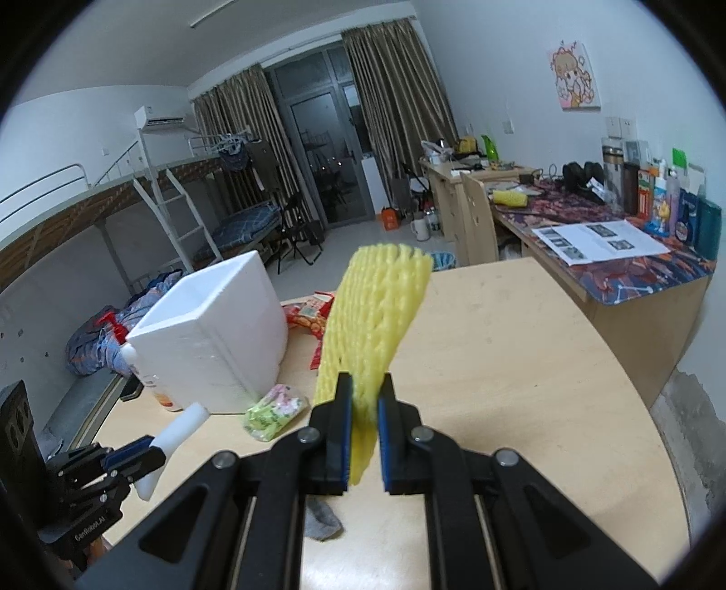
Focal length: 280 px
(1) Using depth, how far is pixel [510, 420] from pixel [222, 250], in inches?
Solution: 127.9 inches
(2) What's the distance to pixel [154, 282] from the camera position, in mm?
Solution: 1757 millimeters
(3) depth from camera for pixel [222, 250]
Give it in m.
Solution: 2.848 meters
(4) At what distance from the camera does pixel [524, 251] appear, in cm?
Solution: 67.0 centimeters
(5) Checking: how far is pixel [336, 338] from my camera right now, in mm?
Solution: 136 millimeters
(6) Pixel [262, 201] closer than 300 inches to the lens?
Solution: yes
